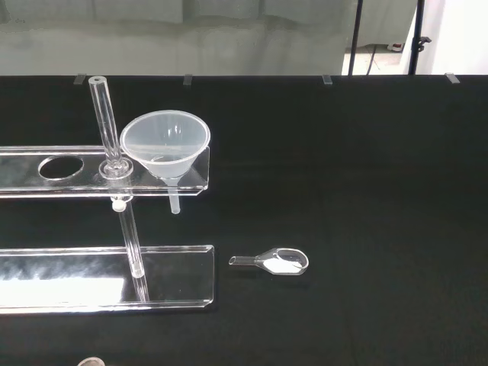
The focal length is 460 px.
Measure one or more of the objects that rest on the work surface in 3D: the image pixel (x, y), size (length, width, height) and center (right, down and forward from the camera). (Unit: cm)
1. clear plastic scoop: [278, 261], [10.4, 2.7, 2.3], [3.3, 10.5, 62.2] cm

